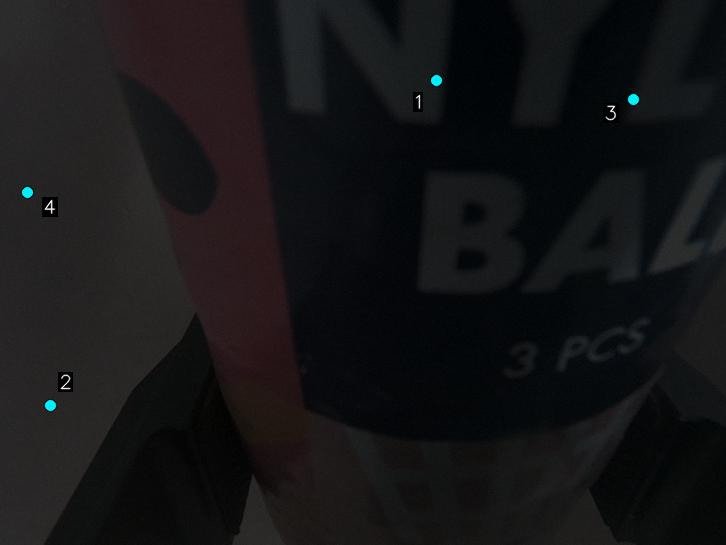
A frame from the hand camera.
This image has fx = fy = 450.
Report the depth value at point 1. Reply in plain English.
Estimated at 0.036 m.
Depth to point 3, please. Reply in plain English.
Point 3 sits about 0.036 m away.
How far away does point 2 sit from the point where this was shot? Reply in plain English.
Point 2 sits about 0.106 m away.
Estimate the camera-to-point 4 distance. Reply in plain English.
That's 0.115 m.
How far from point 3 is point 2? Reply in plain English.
That's roughly 0.129 m.
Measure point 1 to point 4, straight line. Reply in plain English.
The distance is about 0.123 m.
